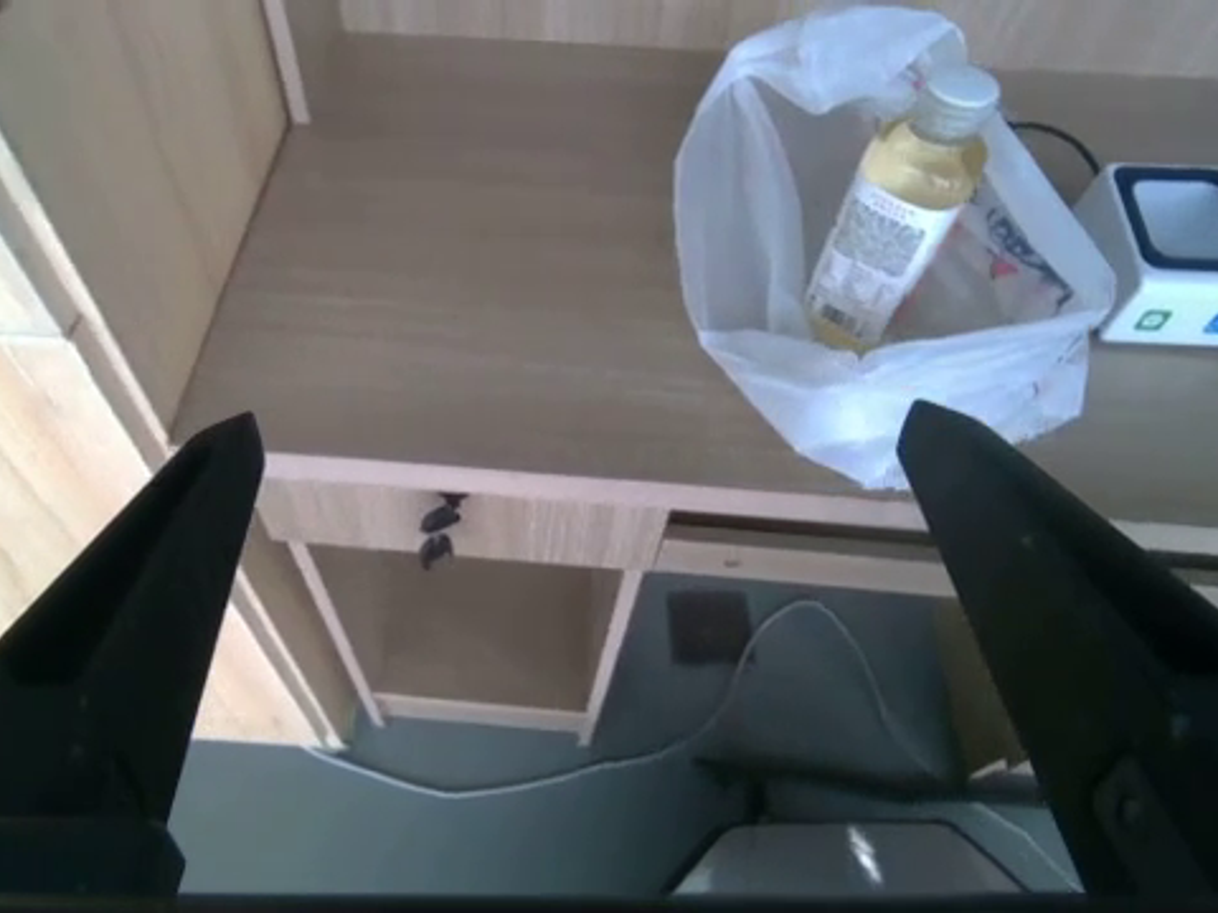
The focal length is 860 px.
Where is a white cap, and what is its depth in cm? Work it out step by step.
Pixel: (960, 100)
Endpoints: (937, 141), (975, 66)
Apparent size = √((975 - 937)² + (141 - 66)²) = 84 px
Real size ≈ 3.9 cm
Distance = focal length · real size / apparent size = 860 · 3.9 / 84 = 39.9 cm
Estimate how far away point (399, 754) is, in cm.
106.4
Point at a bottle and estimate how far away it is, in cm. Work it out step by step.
Pixel: (919, 173)
Endpoints: (855, 176), (945, 233)
Apparent size = √((945 - 855)² + (233 - 176)²) = 107 px
Real size ≈ 5.7 cm
Distance = focal length · real size / apparent size = 860 · 5.7 / 107 = 45.8 cm
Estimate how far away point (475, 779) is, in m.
1.048
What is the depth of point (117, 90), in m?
0.418
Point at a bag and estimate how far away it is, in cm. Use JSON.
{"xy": [983, 353], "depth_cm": 41.6}
